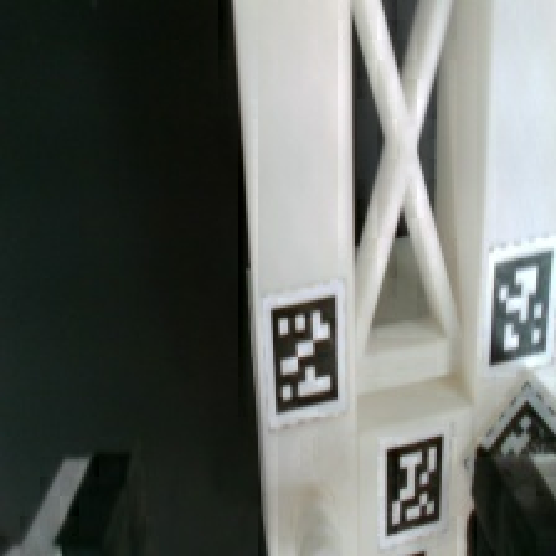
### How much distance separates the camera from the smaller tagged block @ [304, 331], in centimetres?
12 cm

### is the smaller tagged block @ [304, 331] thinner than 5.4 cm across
Yes

